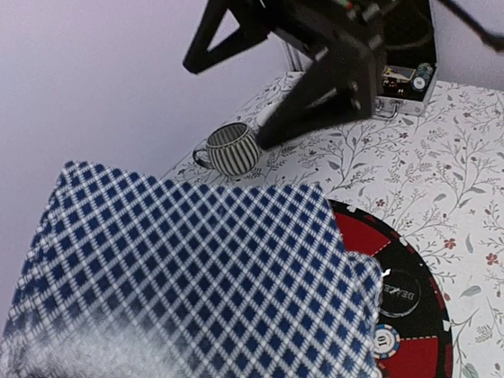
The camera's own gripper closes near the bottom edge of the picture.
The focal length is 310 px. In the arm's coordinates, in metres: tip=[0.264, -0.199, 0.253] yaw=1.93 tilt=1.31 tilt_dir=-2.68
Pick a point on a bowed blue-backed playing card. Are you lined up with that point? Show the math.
Bowed blue-backed playing card: pixel (176, 304)
Going straight down, the gripper lands at: (216, 363)
Error right in the image ≈ 0.014 m (measured parallel to the ground, though from here the point appears left of the landing spot)
Error up in the image ≈ -0.008 m (measured parallel to the ground, though from here the point appears above the landing spot)
Image right, in the arm's axes = (cos(yaw), sin(yaw)) = (cos(1.93), sin(1.93)) = (-0.352, 0.936)
Image up, in the arm's axes = (-sin(yaw), cos(yaw)) = (-0.936, -0.352)
Move = error right × image right + error up × image up = 0.014 × (-0.352, 0.936) + (-0.008) × (-0.936, -0.352) = (0.003, 0.016) m
Goal = tip + move = (0.264, -0.199) + (0.003, 0.016) = (0.267, -0.183) m
Distance to move = √(0.003² + 0.016²) = 0.016 m
Lined up (within 0.02 m)? 0.016 < 0.02, so yes
